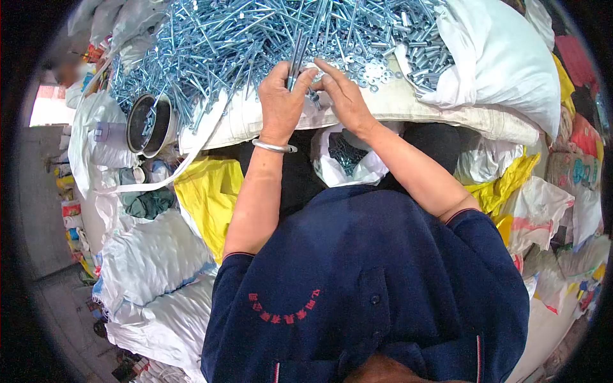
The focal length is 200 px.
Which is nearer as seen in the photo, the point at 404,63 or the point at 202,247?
the point at 404,63

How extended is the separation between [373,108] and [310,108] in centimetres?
13.4

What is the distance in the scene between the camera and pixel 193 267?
57.8cm

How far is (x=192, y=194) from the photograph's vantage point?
555mm

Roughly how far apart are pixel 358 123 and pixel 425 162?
5.18 inches

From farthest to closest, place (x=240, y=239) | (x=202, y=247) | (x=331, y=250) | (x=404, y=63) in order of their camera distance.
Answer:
(x=202, y=247) > (x=404, y=63) > (x=240, y=239) > (x=331, y=250)

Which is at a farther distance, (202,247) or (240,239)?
(202,247)

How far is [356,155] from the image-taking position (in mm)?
832

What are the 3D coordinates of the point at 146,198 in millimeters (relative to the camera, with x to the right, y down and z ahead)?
(-722, 40, 603)

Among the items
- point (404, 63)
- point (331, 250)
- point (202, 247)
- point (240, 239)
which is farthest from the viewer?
point (202, 247)

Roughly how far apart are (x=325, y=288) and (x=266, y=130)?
0.760ft

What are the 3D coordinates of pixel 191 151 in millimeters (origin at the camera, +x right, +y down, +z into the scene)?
(-341, -104, 454)

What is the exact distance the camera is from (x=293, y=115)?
0.880ft

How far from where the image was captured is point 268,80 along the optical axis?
241mm

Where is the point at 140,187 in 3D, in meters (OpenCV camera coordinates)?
(-0.726, -0.008, 0.566)

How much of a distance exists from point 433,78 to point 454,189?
235 mm

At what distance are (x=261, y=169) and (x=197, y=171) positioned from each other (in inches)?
17.59

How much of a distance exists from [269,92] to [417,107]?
0.303m

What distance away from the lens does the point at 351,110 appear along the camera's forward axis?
0.289 meters

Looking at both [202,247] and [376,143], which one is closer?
[376,143]

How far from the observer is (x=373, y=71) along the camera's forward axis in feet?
1.166

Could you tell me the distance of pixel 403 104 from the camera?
0.359 metres

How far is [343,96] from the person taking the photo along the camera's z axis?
280 mm
